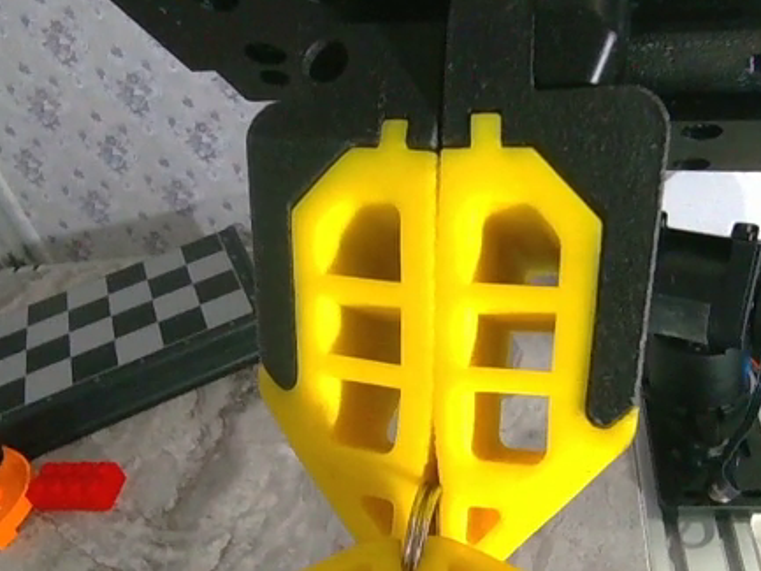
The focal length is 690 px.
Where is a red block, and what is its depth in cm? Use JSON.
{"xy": [64, 487], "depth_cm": 51.1}
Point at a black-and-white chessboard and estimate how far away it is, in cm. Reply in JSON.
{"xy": [41, 375], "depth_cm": 58.6}
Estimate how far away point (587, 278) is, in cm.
8.4
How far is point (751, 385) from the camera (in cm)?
44.8
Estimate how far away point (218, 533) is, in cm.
47.3
